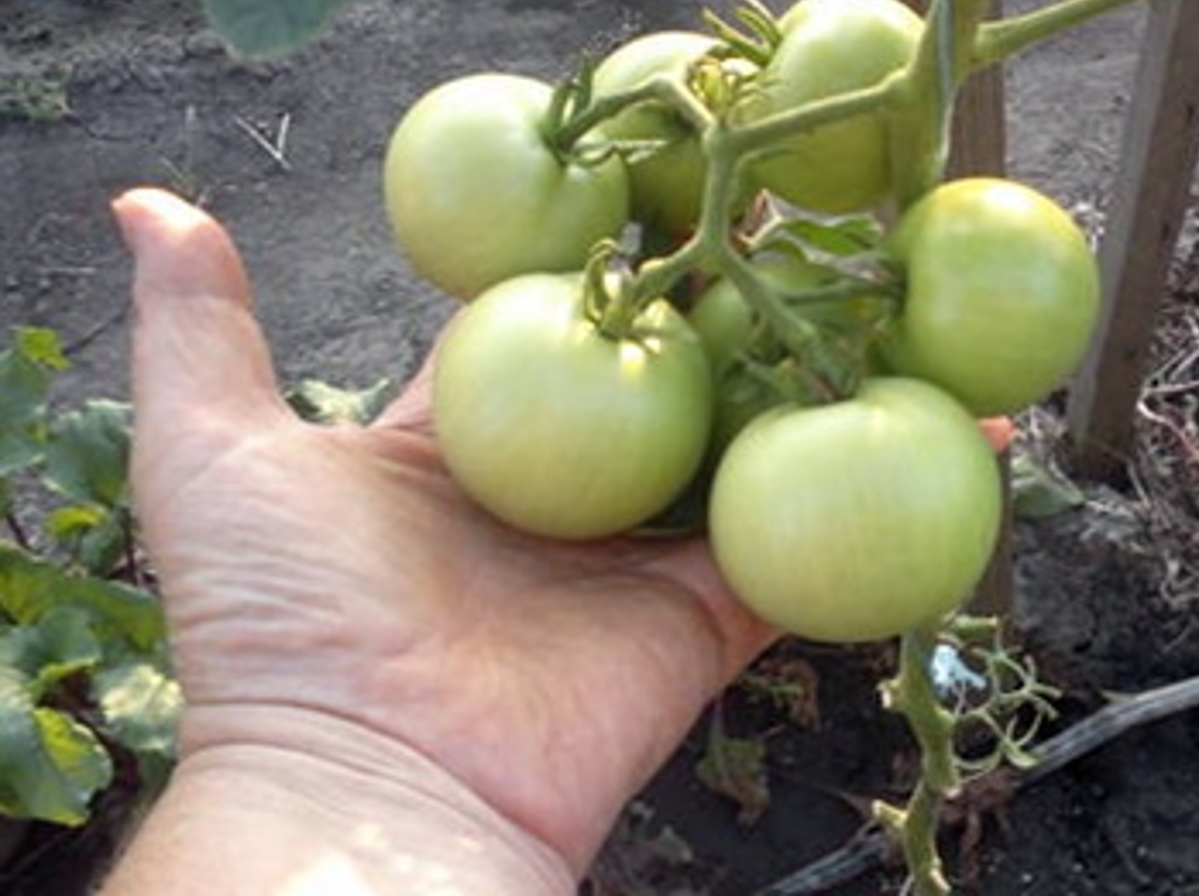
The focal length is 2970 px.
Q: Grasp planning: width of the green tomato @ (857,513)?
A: 6.7 centimetres
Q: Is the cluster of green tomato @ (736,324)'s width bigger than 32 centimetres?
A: no
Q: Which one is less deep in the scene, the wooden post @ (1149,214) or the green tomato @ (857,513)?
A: the green tomato
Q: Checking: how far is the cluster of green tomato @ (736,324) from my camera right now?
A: 73.1 centimetres
